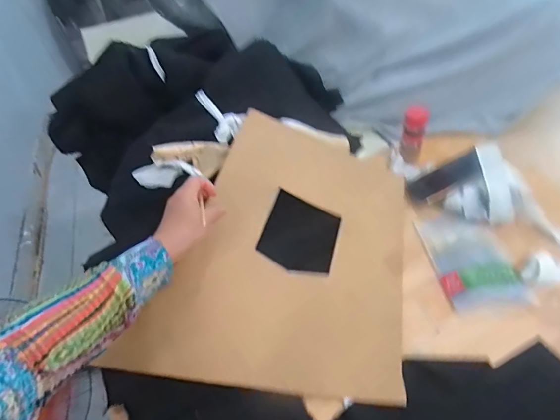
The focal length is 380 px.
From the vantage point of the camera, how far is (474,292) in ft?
1.708

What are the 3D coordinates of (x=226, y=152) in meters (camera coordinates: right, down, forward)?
(-0.087, -0.095, 0.634)

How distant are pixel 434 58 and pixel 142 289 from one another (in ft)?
2.395

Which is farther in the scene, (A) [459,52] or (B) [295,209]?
(A) [459,52]

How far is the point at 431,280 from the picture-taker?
1.822ft

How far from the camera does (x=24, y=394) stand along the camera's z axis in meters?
0.332

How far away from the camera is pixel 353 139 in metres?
0.826

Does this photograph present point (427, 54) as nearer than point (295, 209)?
No

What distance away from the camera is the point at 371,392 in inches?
17.91

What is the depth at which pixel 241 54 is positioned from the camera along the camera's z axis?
0.734 metres

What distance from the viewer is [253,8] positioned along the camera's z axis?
0.928 m

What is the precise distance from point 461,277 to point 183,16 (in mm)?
901

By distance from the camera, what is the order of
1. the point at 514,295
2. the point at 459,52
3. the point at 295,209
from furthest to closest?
the point at 459,52, the point at 295,209, the point at 514,295

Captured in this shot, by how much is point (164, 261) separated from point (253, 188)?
0.600 feet

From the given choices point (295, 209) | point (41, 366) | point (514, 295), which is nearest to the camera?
point (41, 366)

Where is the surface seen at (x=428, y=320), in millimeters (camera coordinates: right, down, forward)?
(206, 153, 513)

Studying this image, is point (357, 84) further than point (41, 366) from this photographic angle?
Yes

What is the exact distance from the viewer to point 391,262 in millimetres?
577

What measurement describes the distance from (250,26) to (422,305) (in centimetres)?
76.6

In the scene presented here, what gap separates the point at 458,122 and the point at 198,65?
1.900ft

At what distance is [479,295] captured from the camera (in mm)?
515

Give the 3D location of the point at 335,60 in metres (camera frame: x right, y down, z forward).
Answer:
(0.130, -0.347, 0.873)

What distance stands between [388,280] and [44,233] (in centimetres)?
181.5
